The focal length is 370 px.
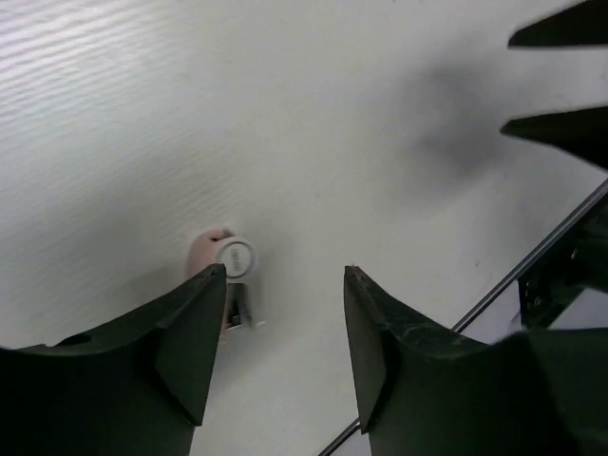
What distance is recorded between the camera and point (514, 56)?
327 millimetres

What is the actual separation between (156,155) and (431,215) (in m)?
0.224

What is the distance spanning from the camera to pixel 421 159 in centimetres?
29.4

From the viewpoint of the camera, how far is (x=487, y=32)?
303mm

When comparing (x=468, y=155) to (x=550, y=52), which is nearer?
(x=468, y=155)

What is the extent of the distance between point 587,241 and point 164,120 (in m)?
0.487

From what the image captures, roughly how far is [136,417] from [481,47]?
1.143 ft

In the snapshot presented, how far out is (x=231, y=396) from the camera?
250 mm

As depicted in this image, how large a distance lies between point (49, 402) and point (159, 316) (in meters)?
0.039

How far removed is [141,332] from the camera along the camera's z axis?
0.264ft

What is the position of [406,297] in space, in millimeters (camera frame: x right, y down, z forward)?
(94, 57, 319)

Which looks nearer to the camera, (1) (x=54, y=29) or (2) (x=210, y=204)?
(1) (x=54, y=29)

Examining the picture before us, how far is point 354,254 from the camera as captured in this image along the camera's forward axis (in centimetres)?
27.9

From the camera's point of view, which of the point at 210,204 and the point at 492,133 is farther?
the point at 492,133

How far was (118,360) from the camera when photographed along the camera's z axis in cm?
6.3

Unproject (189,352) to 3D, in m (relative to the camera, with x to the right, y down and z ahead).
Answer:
(-0.030, 0.034, 0.103)

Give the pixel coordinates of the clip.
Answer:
(231,257)

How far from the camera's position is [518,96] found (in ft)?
1.121
